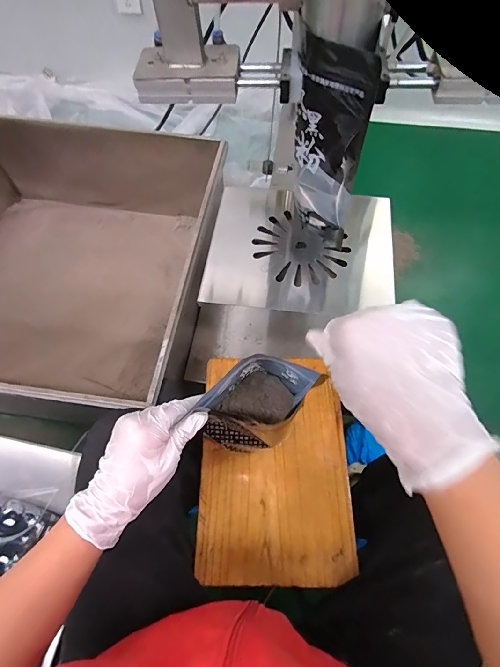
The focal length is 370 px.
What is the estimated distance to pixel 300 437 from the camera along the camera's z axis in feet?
1.803

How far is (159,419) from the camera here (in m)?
0.327

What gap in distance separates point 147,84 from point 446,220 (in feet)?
3.731

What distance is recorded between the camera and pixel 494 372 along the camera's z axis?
3.733 ft

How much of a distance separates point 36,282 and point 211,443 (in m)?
0.889

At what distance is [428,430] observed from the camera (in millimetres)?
208

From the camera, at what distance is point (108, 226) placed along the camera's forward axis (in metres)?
1.239

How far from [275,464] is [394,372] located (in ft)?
1.187

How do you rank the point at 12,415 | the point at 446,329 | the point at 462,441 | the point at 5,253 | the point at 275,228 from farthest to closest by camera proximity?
the point at 5,253 > the point at 12,415 > the point at 275,228 > the point at 446,329 > the point at 462,441

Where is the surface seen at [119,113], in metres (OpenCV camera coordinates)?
(-0.588, -0.989, 1.658)

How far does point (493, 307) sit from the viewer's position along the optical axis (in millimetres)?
1166

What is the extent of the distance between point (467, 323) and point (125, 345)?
106.9 centimetres

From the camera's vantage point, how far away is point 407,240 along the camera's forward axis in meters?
1.174

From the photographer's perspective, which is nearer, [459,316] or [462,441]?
[462,441]

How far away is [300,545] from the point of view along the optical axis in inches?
19.07

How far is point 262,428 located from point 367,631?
244 millimetres

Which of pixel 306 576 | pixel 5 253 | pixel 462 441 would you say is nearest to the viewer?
pixel 462 441

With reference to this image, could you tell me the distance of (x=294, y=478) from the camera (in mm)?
524

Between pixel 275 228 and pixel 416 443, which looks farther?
pixel 275 228

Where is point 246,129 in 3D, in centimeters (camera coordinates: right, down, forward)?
(-1.7, -88.5, 160.2)

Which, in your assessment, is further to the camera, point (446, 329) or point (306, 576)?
point (306, 576)

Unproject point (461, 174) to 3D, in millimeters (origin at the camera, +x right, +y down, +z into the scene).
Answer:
(673, -507, 1175)

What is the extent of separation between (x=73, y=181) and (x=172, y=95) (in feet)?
3.312
